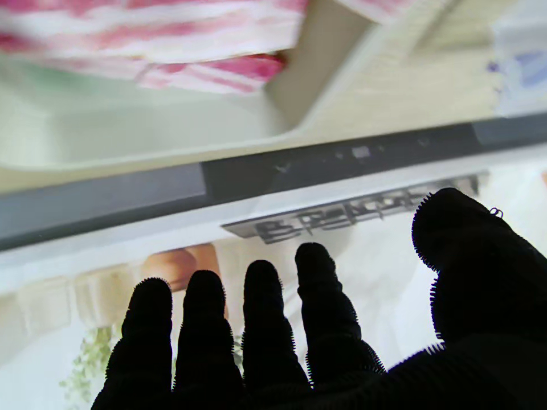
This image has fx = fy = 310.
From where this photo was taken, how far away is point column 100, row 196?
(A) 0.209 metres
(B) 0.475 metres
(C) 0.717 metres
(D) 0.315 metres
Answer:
B
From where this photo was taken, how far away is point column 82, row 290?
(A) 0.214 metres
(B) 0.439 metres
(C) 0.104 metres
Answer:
B
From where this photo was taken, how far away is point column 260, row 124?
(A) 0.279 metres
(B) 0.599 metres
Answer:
A
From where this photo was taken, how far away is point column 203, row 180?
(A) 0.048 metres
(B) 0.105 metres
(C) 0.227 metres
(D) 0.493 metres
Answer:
D
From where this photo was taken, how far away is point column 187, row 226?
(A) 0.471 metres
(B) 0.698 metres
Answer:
A
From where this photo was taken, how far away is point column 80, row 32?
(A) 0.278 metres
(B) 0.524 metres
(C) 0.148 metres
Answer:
C
